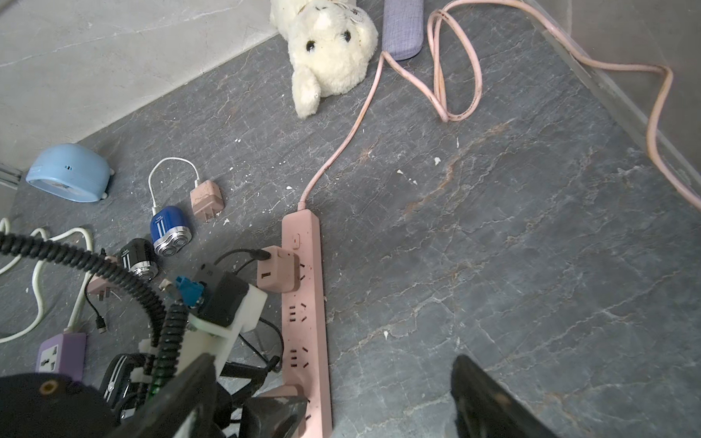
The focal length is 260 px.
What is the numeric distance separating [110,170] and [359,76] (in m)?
0.517

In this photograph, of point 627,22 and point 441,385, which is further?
point 627,22

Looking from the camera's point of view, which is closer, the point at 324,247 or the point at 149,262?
the point at 324,247

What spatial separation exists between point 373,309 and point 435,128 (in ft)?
0.780

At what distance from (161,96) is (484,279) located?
70.4cm

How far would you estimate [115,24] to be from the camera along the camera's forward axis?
0.453 m

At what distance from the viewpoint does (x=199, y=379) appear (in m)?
0.082

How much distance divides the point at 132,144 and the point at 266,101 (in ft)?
1.023

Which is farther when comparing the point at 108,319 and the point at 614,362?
the point at 108,319

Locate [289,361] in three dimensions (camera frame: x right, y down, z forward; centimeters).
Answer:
(-6.7, 14.3, 27.7)

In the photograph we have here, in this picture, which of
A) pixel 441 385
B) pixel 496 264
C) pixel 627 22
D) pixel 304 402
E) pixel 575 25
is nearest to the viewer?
pixel 304 402

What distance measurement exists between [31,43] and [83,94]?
0.330ft

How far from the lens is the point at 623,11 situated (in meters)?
0.320

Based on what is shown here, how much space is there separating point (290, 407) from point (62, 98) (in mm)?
746

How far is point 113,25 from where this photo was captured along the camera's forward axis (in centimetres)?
45.3

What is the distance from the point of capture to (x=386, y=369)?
0.912ft

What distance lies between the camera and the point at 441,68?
385mm

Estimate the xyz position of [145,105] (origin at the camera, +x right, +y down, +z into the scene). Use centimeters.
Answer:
(-45.8, -23.7, 55.4)

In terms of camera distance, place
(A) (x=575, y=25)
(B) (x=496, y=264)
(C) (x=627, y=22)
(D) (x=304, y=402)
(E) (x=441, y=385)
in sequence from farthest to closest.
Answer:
(A) (x=575, y=25)
(C) (x=627, y=22)
(B) (x=496, y=264)
(E) (x=441, y=385)
(D) (x=304, y=402)

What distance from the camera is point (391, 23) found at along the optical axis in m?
0.399

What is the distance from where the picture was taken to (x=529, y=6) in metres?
0.379

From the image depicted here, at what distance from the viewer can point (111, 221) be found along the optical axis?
45.6 centimetres

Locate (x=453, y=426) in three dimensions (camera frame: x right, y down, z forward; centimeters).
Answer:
(9.6, 18.2, 25.1)
